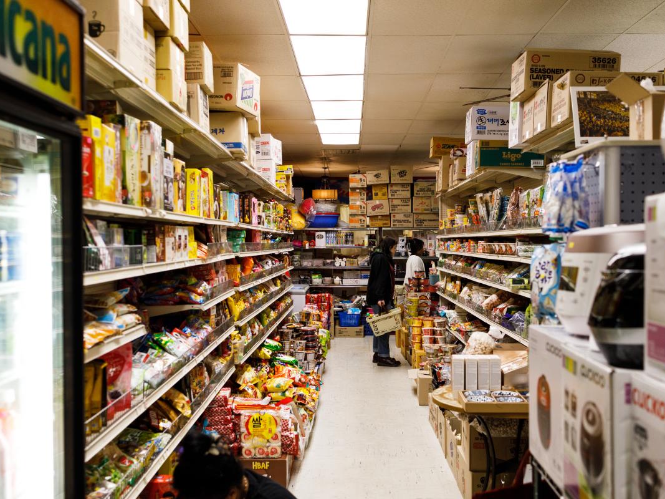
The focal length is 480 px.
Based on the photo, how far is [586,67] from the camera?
343 cm

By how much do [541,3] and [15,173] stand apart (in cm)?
349

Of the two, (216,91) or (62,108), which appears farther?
(216,91)

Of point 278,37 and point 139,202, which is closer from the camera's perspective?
point 139,202

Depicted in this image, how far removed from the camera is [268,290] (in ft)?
19.8

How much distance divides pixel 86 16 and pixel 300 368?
15.3 feet

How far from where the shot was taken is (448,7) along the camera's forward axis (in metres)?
3.52

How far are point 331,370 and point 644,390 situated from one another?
6076 millimetres

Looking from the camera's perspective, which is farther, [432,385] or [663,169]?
[432,385]

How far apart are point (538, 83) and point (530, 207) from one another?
908 mm

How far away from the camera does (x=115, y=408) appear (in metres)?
2.01

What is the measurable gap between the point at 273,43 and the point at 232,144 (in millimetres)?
1014

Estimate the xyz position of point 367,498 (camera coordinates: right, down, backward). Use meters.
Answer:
(0.25, 1.76, -3.41)

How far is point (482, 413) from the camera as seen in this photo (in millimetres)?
2734

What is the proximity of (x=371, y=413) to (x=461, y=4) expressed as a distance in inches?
155

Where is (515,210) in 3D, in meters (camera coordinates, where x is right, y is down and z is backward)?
(1.61, -0.34, -4.22)

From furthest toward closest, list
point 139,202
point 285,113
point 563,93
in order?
point 285,113, point 563,93, point 139,202

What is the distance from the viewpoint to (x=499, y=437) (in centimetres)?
319

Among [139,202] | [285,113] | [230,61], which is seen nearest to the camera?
[139,202]

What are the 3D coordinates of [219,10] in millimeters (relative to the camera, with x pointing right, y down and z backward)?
(-853, -1794, -3644)

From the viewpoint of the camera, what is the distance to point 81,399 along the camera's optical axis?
4.21 ft

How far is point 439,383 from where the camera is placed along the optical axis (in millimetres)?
4789

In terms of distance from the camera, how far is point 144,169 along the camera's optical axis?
224cm
